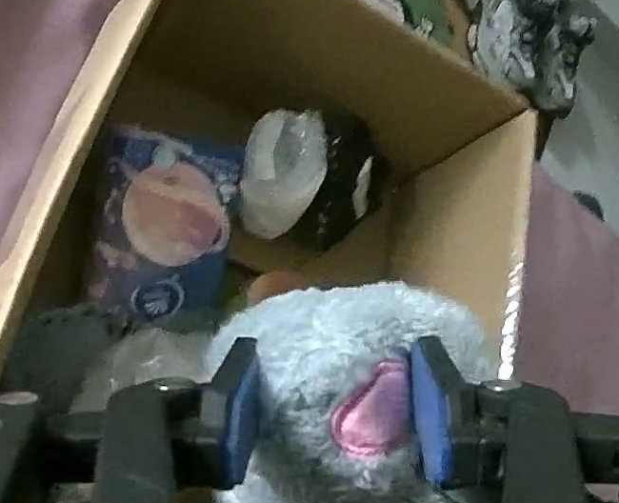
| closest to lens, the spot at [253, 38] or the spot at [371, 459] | The spot at [371, 459]. |
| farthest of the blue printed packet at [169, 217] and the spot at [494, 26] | The spot at [494, 26]. |
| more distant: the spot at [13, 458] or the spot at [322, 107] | The spot at [322, 107]. |
